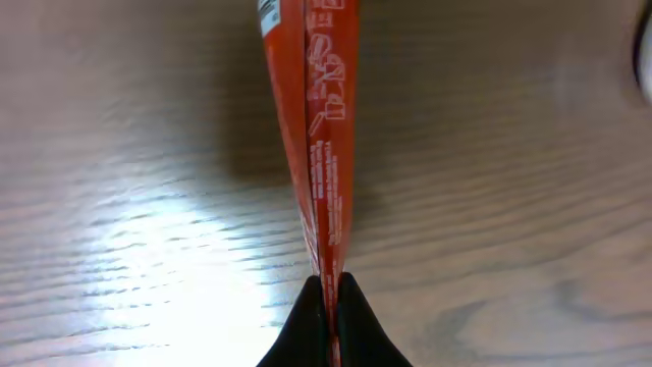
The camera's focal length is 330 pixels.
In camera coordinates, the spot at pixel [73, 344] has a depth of 131 mm.
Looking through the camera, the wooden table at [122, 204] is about 122 mm away.
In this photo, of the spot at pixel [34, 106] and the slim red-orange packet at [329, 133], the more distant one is the spot at pixel [34, 106].
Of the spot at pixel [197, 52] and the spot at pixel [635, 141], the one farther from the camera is the spot at pixel [635, 141].
